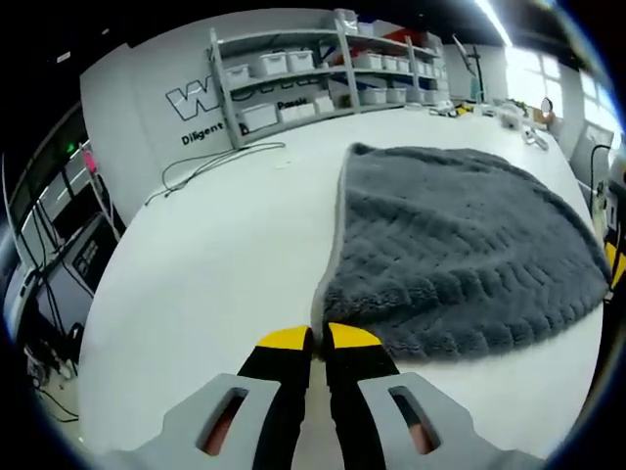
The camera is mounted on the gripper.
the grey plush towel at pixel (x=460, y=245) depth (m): 0.12
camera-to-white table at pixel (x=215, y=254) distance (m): 0.22
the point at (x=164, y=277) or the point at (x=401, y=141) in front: point at (x=164, y=277)
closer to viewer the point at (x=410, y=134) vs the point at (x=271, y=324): point at (x=271, y=324)
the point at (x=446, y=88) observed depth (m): 3.21
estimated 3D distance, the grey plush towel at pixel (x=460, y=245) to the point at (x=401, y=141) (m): 0.42
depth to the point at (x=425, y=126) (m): 0.60
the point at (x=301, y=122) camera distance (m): 2.19
